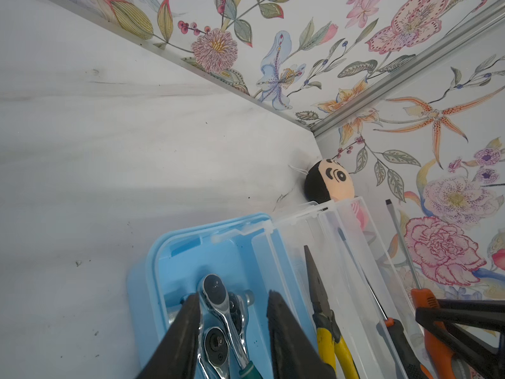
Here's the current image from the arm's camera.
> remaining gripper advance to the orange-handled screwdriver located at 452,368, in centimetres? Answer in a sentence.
The orange-handled screwdriver located at 452,368 lies ahead of the gripper tips, along the gripper axis, by 4.9 centimetres.
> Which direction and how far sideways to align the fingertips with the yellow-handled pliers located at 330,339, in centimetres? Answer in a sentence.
I need to move sideways to line up with the yellow-handled pliers located at 330,339, and the move is 9.4 centimetres to the right.
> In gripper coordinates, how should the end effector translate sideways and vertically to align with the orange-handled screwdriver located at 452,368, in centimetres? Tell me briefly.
Move 21.7 centimetres to the right and 16.0 centimetres down.
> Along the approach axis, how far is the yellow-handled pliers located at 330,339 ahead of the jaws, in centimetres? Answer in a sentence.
Along where the gripper points, the separation between its tips and the yellow-handled pliers located at 330,339 is 6.0 centimetres.
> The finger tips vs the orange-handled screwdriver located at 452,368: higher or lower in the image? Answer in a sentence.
In the image, the finger tips appear higher than the orange-handled screwdriver located at 452,368.
